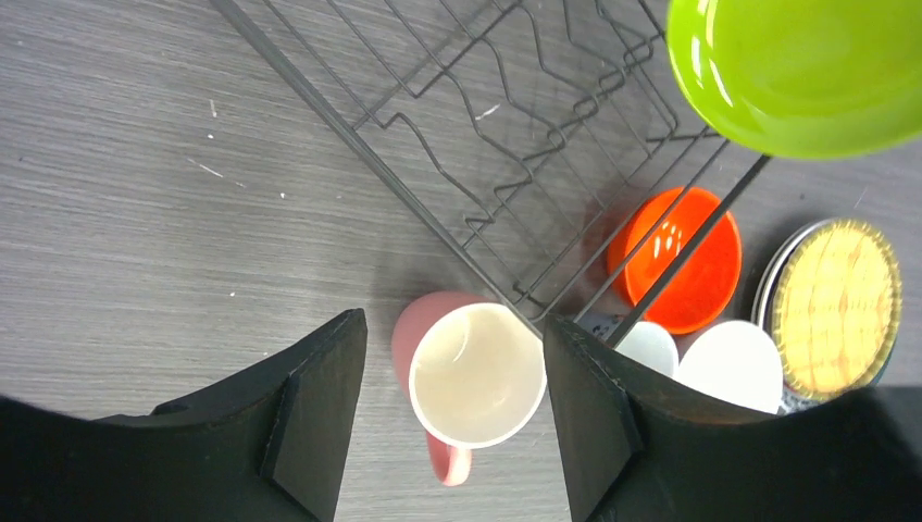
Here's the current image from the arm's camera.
Q: If the lime-green plate located at x=798, y=70 is the target, which direction of camera turn would correct the aim, right or left?
A: Right.
Q: If the two vertical halves of the frame changed places, would the part of the lime-green plate located at x=798, y=70 be found to the right of the centre line?
A: No.
